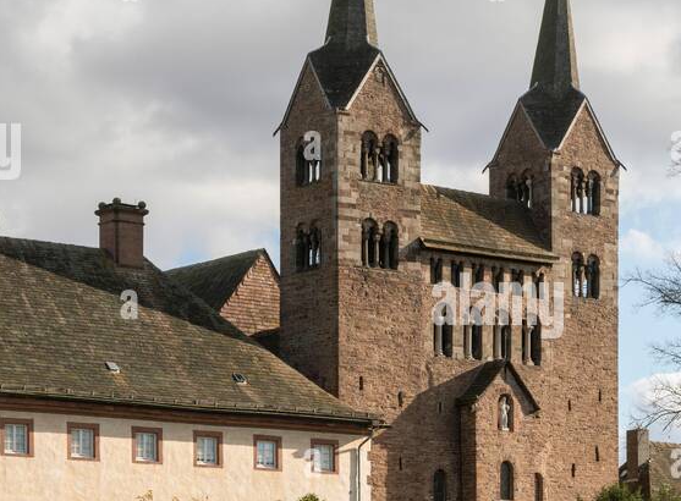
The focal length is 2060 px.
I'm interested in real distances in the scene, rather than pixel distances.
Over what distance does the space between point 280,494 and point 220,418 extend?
132 inches

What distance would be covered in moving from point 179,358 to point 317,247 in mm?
13125

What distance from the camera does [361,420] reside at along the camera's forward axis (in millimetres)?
70000

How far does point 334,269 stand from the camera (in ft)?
257

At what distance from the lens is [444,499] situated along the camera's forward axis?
258 ft

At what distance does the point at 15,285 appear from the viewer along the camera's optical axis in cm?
6798

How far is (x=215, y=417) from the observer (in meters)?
66.9

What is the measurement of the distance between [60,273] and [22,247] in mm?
1587

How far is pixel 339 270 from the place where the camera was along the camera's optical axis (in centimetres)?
7831

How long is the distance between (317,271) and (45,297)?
14.4m

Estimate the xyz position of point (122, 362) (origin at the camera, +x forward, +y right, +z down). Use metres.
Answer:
(66.94, -7.00, 3.62)

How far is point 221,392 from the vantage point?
67838 millimetres

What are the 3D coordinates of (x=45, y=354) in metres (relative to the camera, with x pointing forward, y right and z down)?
(65.24, -9.20, 3.29)

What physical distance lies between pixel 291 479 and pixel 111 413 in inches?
279

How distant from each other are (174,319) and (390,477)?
11844mm

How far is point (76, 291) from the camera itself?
69.3 metres

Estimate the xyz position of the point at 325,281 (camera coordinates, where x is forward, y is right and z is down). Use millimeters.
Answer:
(78950, -557, 1194)

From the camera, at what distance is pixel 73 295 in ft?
227
